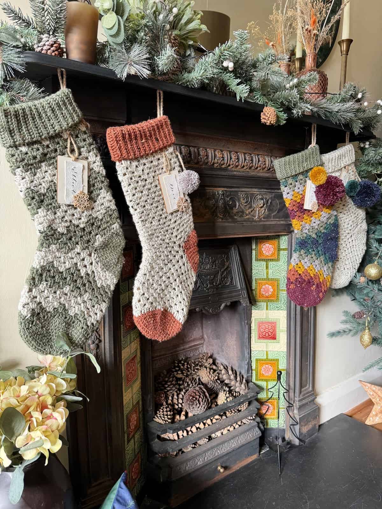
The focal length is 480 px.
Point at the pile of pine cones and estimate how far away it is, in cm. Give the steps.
Location: (196, 389)
Opposite edges: (155, 399), (243, 378)
Apparent size = √((243 - 155)² + (399 - 378)²) = 90 px
Actual size ≈ 33.0 cm
Depth = focal length × actual size / apparent size = 480 × 33.0 / 90 = 176.0 cm
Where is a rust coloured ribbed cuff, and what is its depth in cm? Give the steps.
Location: (139, 139)
Opposite edges: (108, 147), (172, 130)
Apparent size = √((172 - 108)² + (147 - 130)²) = 66 px
Actual size ≈ 16.3 cm
Depth = focal length × actual size / apparent size = 480 × 16.3 / 66 = 118.5 cm
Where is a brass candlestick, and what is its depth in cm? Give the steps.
Location: (343, 59)
Opposite edges: (341, 89), (345, 38)
Apparent size = √((345 - 341)² + (89 - 38)²) = 51 px
Actual size ≈ 17.9 cm
Depth = focal length × actual size / apparent size = 480 × 17.9 / 51 = 168.5 cm
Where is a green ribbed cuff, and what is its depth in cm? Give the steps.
Location: (297, 163)
Opposite edges: (276, 172), (319, 154)
Apparent size = √((319 - 276)² + (172 - 154)²) = 47 px
Actual size ≈ 14.9 cm
Depth = focal length × actual size / apparent size = 480 × 14.9 / 47 = 152.2 cm
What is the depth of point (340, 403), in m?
2.010
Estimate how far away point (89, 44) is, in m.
1.108
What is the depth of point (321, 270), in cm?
161.4
